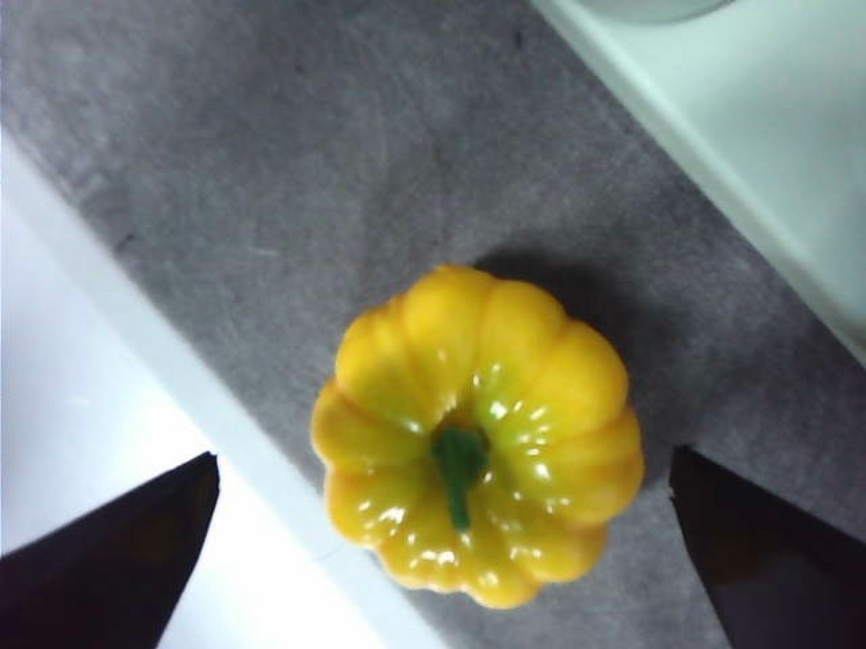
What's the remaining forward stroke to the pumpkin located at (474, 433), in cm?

1 cm.

